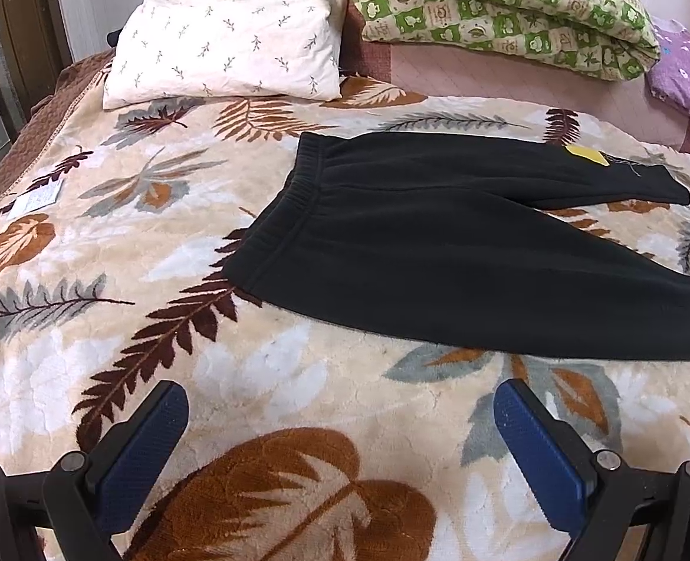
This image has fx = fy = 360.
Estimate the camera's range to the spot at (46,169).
38.9 centimetres
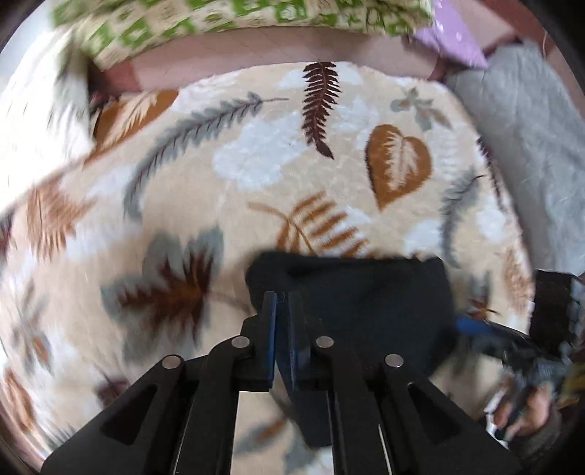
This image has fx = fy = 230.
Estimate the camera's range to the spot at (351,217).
23.5 centimetres
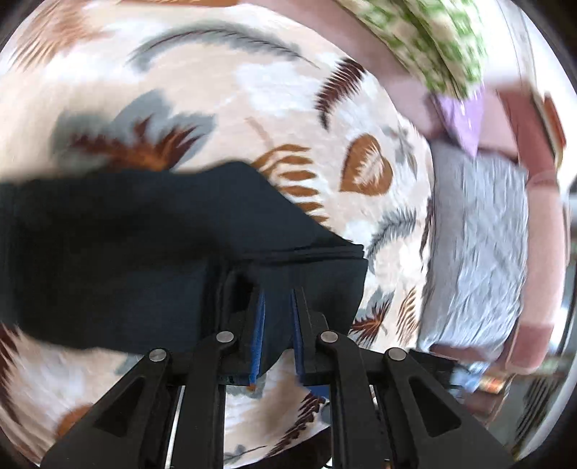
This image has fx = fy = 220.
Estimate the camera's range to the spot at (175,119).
16.1 centimetres
